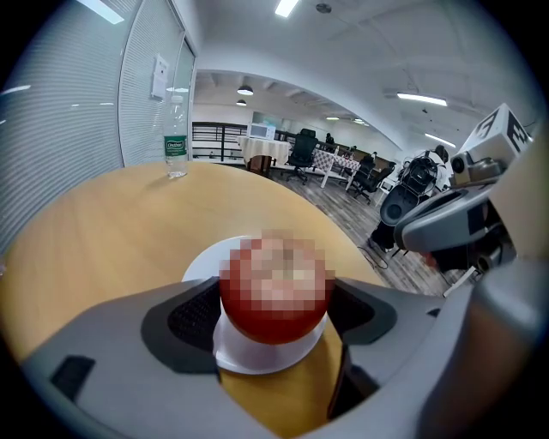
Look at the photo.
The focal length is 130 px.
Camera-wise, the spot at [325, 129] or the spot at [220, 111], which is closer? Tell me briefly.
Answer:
Pretty sure it's the spot at [220, 111].
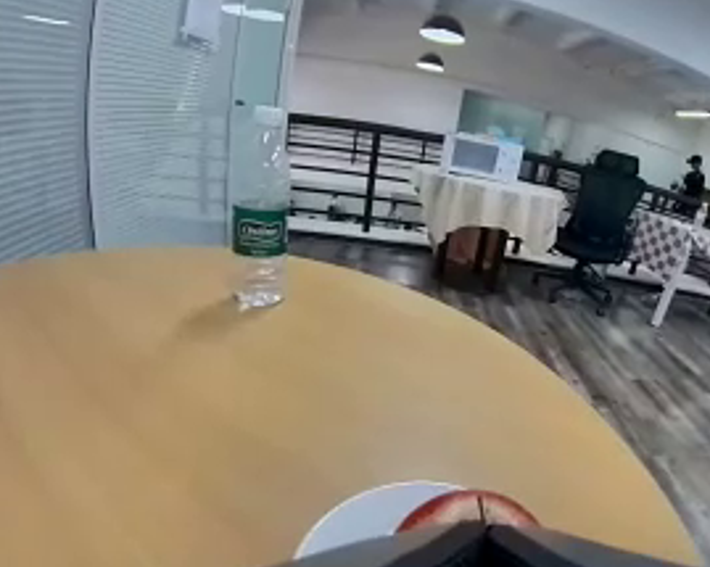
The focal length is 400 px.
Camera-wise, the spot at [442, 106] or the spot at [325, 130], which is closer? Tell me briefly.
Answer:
Pretty sure it's the spot at [325, 130].
